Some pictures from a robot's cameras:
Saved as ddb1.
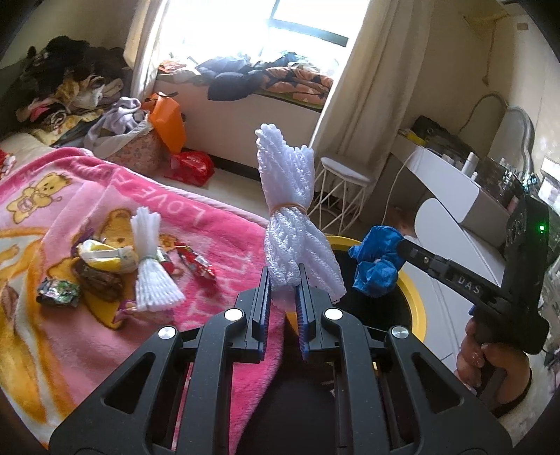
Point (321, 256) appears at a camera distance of 13.2 centimeters.
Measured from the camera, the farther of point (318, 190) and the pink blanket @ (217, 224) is point (318, 190).
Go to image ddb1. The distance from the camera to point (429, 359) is 4.7 centimeters.
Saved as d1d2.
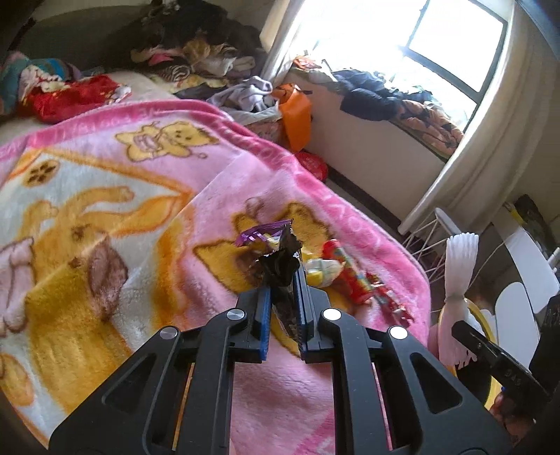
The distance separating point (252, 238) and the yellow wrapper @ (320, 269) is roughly 8.4 centimeters.
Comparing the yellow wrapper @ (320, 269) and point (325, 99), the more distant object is point (325, 99).
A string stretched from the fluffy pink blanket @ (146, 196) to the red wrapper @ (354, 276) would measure 28.9 centimeters.
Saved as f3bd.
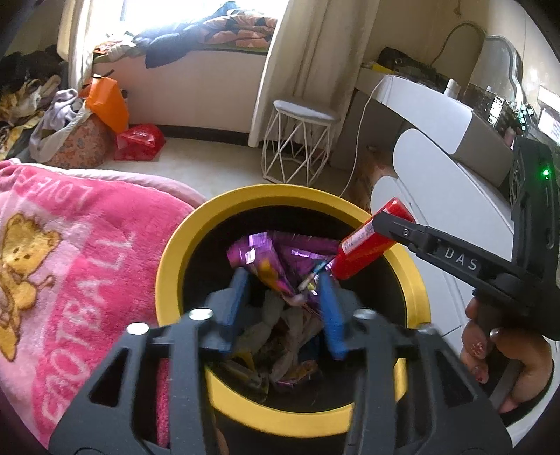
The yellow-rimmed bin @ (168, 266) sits 15.7 centimeters from the camera.
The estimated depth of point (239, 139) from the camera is 139.8 centimeters.
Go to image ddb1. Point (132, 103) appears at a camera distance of 102.8 centimeters.
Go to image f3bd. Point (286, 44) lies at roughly 79.6 centimeters from the camera.
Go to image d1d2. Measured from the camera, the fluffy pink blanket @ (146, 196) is 24.8 centimeters away.
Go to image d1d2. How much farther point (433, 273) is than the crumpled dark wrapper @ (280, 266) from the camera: 88.6 centimeters.
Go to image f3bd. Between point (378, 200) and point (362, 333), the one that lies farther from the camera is point (378, 200).
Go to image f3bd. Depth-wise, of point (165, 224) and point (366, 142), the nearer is point (165, 224).
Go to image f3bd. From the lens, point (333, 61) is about 92.0 centimeters away.
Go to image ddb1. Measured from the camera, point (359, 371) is 4.9 centimeters away.
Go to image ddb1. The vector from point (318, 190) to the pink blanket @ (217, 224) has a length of 97.7 centimeters.
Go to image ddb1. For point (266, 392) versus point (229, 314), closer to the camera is point (229, 314).
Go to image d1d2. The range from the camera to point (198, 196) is 25.2 centimeters.
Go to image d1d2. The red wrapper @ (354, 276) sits 25.0 centimeters from the camera.
